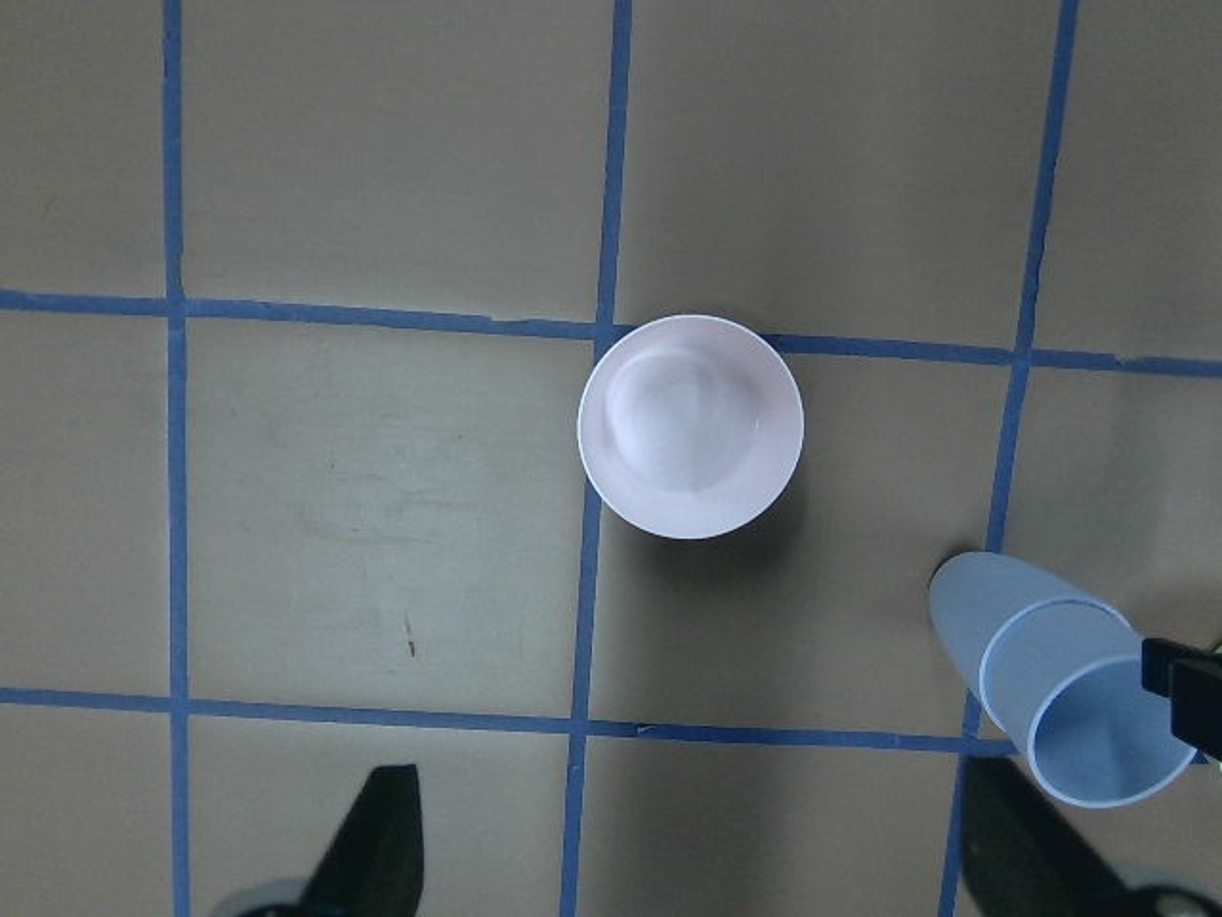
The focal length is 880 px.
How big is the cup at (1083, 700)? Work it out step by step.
Real size ≈ 15.0 cm
Endpoints: (975, 553), (1151, 794)
Size in pixels = √((1151 - 975)² + (794 - 553)²) = 298 px
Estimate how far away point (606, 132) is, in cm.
48.4
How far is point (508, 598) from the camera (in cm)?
52.4
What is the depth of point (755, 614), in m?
0.527
